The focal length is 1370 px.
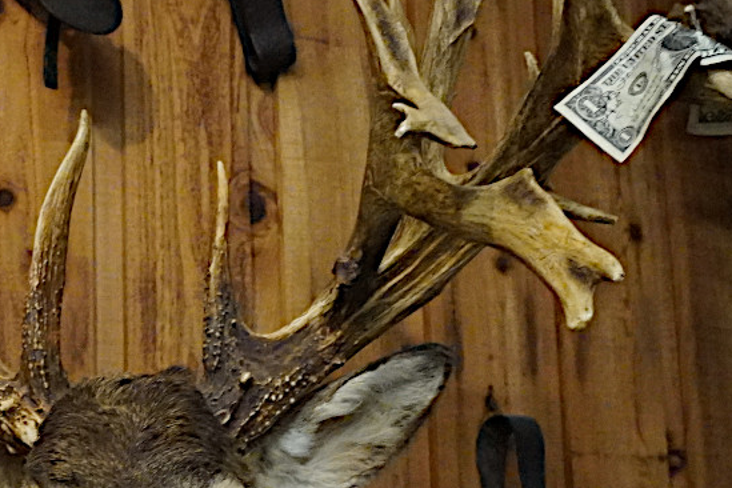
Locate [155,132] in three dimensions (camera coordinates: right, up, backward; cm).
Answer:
(-41, 22, -267)

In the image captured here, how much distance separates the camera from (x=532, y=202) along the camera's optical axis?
172 centimetres

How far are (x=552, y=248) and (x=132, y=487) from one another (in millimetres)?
628

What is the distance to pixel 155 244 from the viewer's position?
8.54ft

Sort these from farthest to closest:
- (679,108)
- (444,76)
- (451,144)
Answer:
(679,108) > (444,76) > (451,144)

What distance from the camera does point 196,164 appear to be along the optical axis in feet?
8.83

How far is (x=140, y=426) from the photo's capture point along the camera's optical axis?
1.86 meters

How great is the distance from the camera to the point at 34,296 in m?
2.01

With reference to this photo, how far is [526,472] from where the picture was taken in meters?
2.69

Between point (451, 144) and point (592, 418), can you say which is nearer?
point (451, 144)

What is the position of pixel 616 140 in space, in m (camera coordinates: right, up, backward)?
(0.30, 0.12, -1.71)

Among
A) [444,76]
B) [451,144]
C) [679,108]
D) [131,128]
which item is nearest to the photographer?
[451,144]

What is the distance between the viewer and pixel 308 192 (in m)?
2.76

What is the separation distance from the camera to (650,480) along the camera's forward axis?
9.60ft

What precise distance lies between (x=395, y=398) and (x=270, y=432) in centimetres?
21

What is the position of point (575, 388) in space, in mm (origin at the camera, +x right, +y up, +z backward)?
(435, -304, -2913)

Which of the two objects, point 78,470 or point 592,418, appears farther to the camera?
point 592,418

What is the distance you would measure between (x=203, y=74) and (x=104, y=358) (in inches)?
24.7

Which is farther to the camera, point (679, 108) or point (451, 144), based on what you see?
point (679, 108)

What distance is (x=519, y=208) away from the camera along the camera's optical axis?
1.74 m

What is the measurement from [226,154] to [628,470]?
1.07 metres

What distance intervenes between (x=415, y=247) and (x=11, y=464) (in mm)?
700

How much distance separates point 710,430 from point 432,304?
0.69 meters
